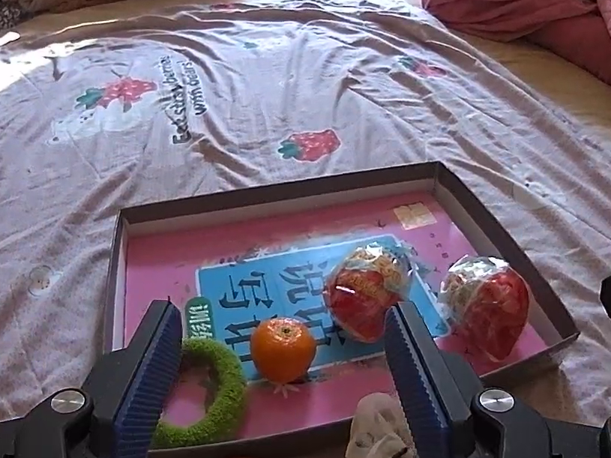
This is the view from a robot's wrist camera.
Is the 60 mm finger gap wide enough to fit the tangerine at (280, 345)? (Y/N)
Y
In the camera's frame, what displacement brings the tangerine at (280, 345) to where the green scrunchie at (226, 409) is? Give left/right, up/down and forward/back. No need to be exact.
left by 30 mm, down by 31 mm and back by 27 mm
